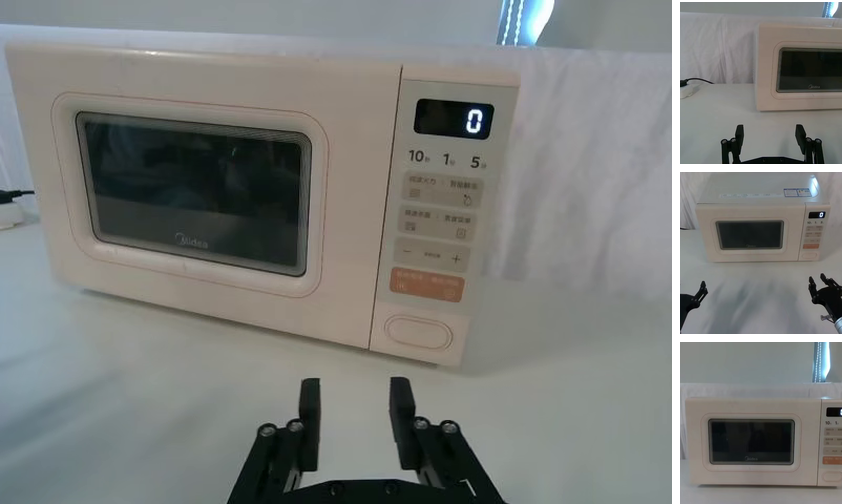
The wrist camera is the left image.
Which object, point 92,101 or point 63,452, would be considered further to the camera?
point 92,101

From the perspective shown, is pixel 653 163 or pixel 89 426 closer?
pixel 89 426

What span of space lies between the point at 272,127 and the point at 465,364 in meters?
0.274

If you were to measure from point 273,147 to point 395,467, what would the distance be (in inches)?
10.00

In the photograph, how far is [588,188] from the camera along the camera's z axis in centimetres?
58.7

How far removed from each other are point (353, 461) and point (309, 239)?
0.571 ft

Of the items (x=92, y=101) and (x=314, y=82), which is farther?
(x=92, y=101)

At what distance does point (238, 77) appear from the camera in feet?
1.031

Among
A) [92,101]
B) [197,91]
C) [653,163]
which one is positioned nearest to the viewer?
[197,91]

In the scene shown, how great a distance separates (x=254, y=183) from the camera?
13.87 inches

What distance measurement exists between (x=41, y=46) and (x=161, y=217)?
168 millimetres

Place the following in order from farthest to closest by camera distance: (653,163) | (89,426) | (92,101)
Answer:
(653,163)
(92,101)
(89,426)

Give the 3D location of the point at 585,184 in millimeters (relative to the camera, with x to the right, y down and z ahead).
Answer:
(358, -99, 587)

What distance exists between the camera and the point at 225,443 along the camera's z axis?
0.945ft

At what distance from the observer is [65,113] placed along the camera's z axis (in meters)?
0.365

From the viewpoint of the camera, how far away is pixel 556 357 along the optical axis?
16.10 inches

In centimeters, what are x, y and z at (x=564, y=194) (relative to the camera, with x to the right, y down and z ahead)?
(33.4, -8.7, 59.8)

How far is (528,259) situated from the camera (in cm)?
64.2

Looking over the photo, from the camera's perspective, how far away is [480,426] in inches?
12.55

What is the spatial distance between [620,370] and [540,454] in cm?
16.5

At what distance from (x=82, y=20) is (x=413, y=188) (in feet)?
3.403

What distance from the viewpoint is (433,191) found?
1.019 ft

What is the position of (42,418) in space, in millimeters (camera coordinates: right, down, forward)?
(-211, 118, 295)
